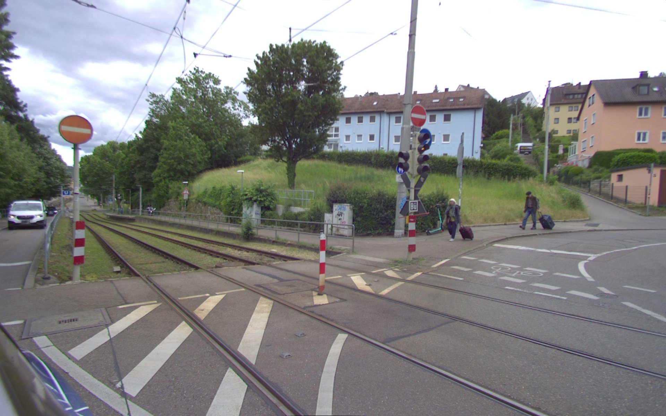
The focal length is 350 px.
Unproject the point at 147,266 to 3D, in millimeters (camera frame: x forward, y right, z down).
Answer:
(10231, -5325, 1720)

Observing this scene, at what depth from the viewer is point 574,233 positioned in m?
14.9

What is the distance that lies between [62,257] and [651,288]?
574 inches

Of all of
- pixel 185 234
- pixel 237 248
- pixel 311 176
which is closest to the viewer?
pixel 237 248

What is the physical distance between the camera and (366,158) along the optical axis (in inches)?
1659

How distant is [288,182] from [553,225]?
25501mm

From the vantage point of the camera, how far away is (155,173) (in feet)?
161

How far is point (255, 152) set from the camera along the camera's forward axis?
6691cm

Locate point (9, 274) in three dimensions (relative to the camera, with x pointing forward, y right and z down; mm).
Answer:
(7928, -7303, 1510)

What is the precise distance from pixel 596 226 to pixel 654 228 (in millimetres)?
2155

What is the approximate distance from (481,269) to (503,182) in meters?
23.5

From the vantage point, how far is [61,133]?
764 centimetres

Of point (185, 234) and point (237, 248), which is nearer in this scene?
point (237, 248)

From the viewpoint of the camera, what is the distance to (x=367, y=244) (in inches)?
523

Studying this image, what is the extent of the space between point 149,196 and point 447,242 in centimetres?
5613

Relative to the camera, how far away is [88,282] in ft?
26.5

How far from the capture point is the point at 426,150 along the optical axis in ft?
30.6

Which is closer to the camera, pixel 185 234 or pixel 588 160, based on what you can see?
pixel 185 234

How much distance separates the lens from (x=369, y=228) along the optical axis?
15501 millimetres

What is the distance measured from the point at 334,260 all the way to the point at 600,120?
46423 mm

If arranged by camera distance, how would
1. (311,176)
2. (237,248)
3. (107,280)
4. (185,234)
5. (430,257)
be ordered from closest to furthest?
(107,280)
(430,257)
(237,248)
(185,234)
(311,176)

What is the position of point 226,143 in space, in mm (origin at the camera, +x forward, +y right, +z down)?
(61463, -17980, -10900)

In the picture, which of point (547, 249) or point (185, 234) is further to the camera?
point (185, 234)
